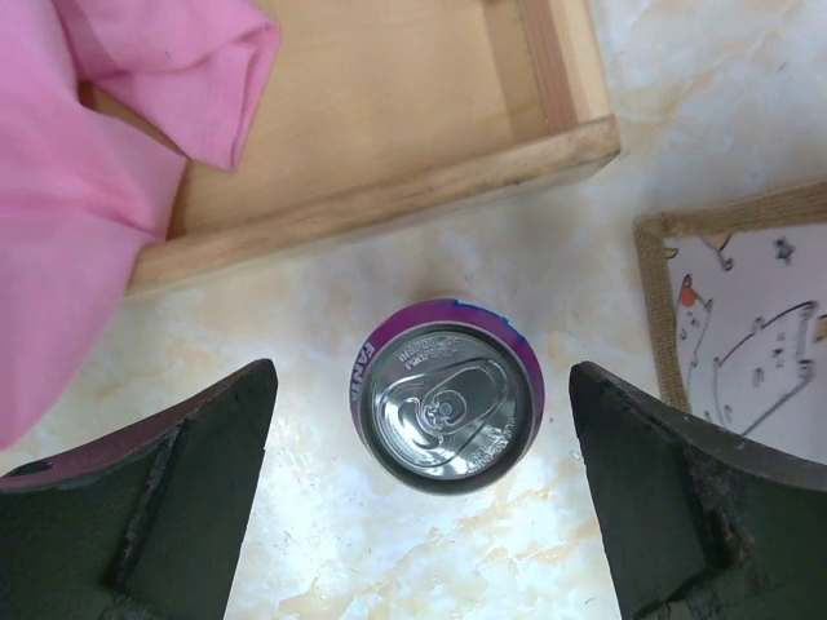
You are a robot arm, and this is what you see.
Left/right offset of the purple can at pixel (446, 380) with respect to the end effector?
7 mm right
